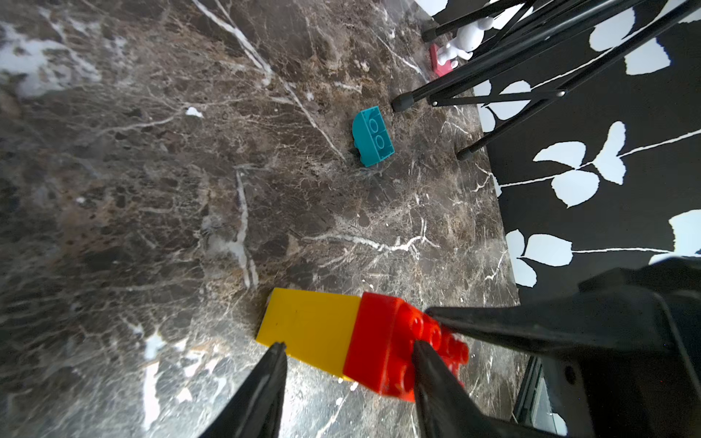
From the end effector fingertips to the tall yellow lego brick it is 3.7 cm.
